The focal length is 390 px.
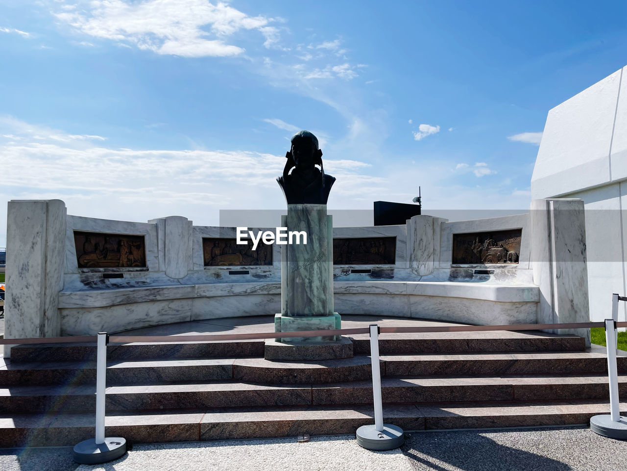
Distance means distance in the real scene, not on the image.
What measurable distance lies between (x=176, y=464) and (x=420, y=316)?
6082mm

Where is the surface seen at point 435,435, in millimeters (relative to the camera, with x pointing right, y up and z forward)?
(1262, -2069, 4062)

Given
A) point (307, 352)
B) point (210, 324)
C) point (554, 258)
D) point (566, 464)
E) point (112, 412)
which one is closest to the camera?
point (566, 464)

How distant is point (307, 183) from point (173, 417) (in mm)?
3691

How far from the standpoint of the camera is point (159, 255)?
28.5ft

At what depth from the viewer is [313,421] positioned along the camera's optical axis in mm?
4172

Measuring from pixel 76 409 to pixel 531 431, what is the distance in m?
5.06

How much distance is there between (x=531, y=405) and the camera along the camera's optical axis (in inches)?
180

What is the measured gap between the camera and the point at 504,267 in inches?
314

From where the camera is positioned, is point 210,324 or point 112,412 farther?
point 210,324

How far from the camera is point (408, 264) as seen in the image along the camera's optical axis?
9531 mm

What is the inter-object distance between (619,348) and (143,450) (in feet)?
26.7

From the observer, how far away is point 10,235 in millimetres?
6074

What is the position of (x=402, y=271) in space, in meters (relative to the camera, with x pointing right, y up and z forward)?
(2.18, -0.88, 9.54)

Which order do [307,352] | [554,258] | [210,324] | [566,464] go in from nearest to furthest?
1. [566,464]
2. [307,352]
3. [554,258]
4. [210,324]

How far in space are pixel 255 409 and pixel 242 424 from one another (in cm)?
36

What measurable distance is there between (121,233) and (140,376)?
3.97m

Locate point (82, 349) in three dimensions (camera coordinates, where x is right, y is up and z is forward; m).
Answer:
(-3.31, -1.63, 5.61)

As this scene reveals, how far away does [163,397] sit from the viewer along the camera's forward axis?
4.57m

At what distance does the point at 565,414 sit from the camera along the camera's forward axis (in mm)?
4293

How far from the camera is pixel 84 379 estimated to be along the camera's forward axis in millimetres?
5125

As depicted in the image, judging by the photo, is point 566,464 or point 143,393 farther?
point 143,393

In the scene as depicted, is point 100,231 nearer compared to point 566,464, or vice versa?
point 566,464
